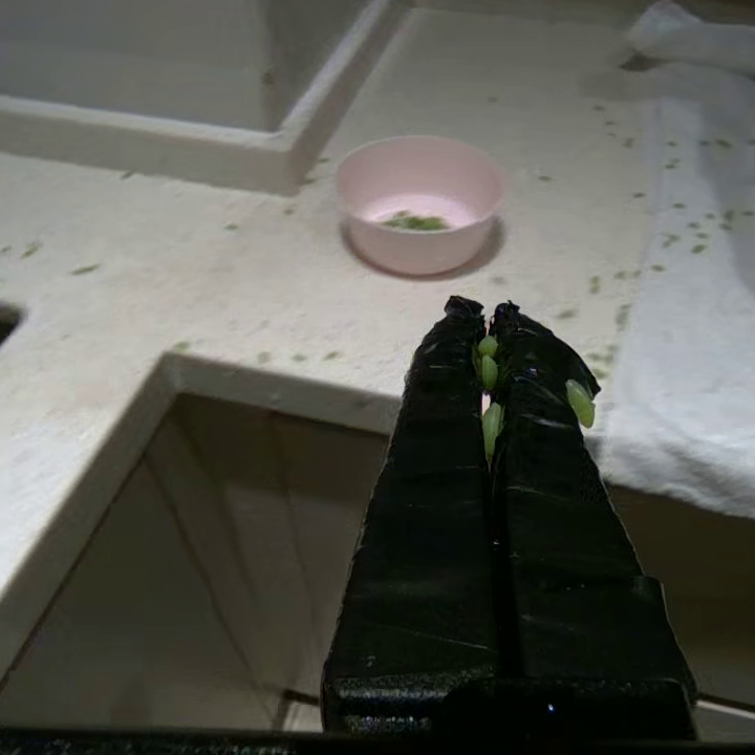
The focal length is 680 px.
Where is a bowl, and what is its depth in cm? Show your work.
Location: (418, 179)
Edges: (342, 206), (498, 206)
Span in the image = 498 − 342 = 156 px
Physical span ≈ 11.1 cm
Depth = focal length × physical span ÷ span in the image = 680 × 11.1 ÷ 156 = 48.4 cm
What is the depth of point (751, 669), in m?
0.569
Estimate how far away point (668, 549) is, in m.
0.466
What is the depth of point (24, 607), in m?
0.326
